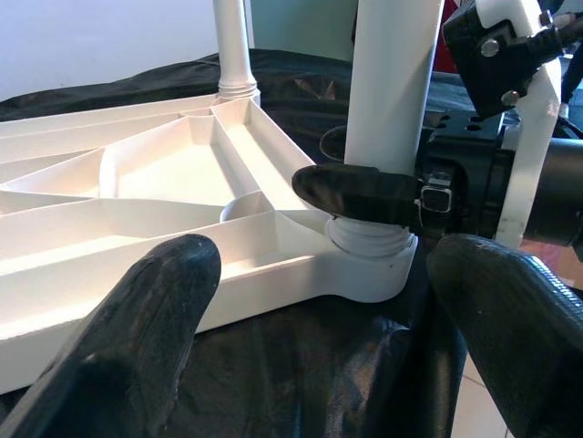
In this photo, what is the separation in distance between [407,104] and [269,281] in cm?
10.9

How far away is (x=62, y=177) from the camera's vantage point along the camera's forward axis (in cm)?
29.2

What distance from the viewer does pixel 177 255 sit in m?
0.08

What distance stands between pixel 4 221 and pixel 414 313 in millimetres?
249

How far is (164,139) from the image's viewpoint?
0.38m

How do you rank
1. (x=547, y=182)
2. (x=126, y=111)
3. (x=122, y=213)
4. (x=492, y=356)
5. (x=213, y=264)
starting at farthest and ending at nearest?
1. (x=126, y=111)
2. (x=122, y=213)
3. (x=547, y=182)
4. (x=213, y=264)
5. (x=492, y=356)

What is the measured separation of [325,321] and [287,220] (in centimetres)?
6.0

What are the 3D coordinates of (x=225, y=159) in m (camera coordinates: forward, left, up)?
(0.361, 0.069, 0.055)

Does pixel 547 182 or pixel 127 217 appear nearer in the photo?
pixel 547 182

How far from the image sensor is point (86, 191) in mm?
306

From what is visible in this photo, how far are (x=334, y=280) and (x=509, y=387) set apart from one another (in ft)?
0.46

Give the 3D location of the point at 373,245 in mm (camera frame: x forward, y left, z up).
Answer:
(193, -40, -15)

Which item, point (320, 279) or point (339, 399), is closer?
point (339, 399)

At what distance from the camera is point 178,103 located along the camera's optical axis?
1.380ft

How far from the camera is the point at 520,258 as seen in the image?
0.243ft

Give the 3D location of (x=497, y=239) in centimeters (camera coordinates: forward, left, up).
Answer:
(15.5, -8.3, -1.0)

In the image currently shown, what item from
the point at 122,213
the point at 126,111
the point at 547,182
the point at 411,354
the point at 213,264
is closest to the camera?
the point at 213,264

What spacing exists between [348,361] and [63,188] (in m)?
0.26

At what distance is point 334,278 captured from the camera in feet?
0.69

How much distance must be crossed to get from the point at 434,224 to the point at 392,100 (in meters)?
0.06

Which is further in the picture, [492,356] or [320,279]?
[320,279]

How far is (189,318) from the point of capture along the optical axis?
8.2 centimetres

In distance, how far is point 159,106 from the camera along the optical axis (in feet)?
1.34
